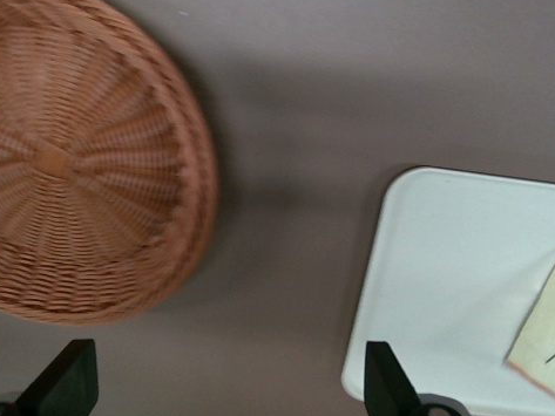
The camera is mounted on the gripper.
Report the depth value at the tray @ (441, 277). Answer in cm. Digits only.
43.5
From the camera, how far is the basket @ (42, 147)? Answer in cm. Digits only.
38.9
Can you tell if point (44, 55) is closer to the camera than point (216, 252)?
yes
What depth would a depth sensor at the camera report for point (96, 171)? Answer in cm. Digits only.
39.4
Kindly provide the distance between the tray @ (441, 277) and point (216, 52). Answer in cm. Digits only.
28.9
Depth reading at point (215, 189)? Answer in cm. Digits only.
34.8
